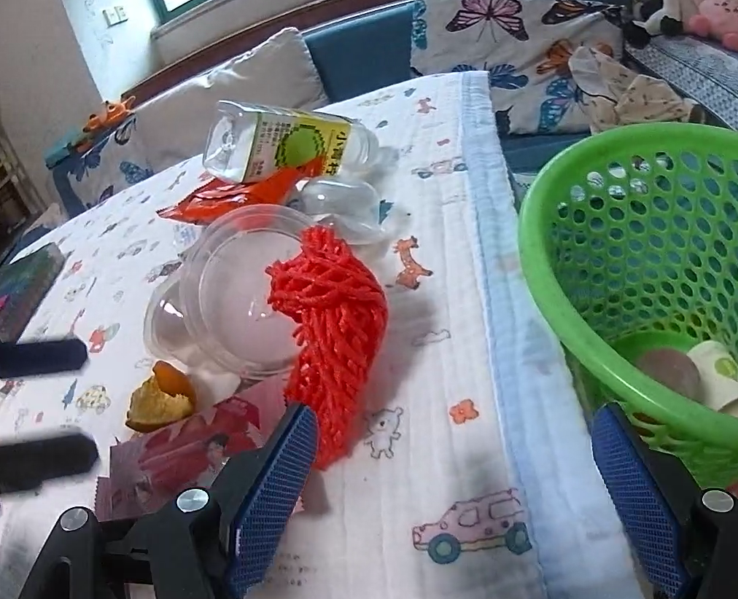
Prompt: Give me the depth of point (236,341). Use cm.
Response: 25.0cm.

Prompt: At what distance from the camera does point (620,452) appear? Use cm.
Response: 8.9cm.

Prompt: Compare the depth of point (146,526) and point (542,63). Which is farther?
Response: Point (542,63).

Prompt: Between point (233,570) and point (150,130), which is nearer the lens?
Response: Point (233,570).

Prompt: Quick check: how far is point (542,63) from point (150,130)? Use cm.
Response: 118.5cm.

Prompt: Find the distance between point (170,533) and the camera. Use cm.
Response: 6.9cm.

